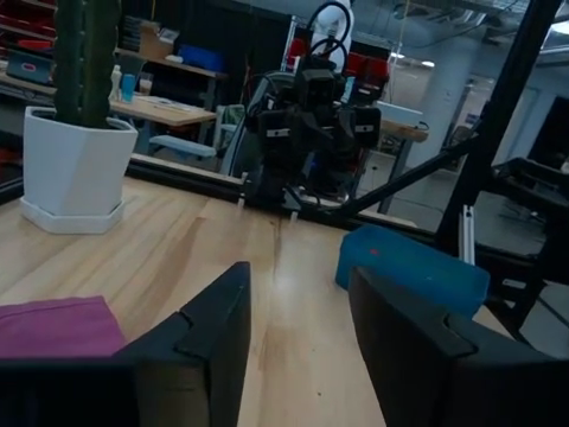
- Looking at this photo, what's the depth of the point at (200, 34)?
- 418 cm
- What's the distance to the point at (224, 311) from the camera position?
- 7 cm
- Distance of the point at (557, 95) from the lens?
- 492 cm
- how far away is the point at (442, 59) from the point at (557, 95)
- 150 cm
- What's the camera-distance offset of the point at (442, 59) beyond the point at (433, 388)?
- 481 cm
